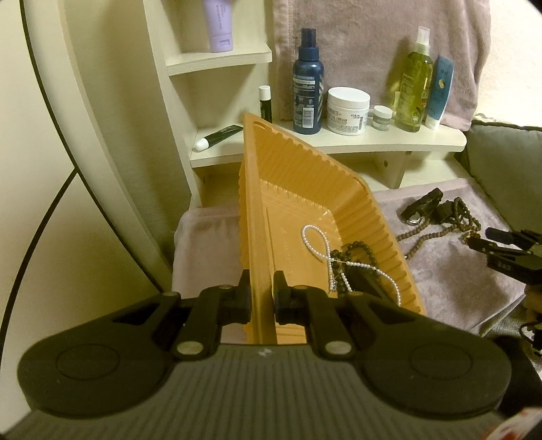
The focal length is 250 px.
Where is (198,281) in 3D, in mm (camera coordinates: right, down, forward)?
(-83, 75, 310)

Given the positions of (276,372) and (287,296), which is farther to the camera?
(287,296)

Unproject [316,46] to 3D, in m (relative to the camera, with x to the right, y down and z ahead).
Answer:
(0.068, -0.227, 0.265)

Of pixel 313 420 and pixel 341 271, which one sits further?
pixel 341 271

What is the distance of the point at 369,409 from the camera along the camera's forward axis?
0.039 m

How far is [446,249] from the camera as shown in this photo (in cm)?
31.3

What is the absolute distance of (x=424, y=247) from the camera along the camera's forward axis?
321 millimetres

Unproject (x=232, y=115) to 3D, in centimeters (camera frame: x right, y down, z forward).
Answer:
(-4.9, -17.1, 37.7)

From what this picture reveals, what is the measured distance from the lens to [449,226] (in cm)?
34.1

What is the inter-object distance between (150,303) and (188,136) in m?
0.288

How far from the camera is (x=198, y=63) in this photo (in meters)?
0.231

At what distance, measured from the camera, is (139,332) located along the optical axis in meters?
0.064

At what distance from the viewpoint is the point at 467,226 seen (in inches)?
12.81

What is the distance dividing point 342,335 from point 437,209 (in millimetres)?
375

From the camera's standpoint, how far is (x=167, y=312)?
7.7 centimetres

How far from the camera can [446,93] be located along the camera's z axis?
12.03 inches

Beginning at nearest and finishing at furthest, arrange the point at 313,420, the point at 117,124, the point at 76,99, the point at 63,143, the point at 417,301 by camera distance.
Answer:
the point at 313,420, the point at 417,301, the point at 76,99, the point at 63,143, the point at 117,124

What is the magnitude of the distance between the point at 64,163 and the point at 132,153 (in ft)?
0.426

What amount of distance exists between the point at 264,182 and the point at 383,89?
0.260m

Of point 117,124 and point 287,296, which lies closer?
point 287,296

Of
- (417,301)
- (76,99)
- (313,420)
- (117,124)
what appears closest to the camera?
(313,420)

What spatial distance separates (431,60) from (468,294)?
0.355 metres

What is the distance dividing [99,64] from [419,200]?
540mm
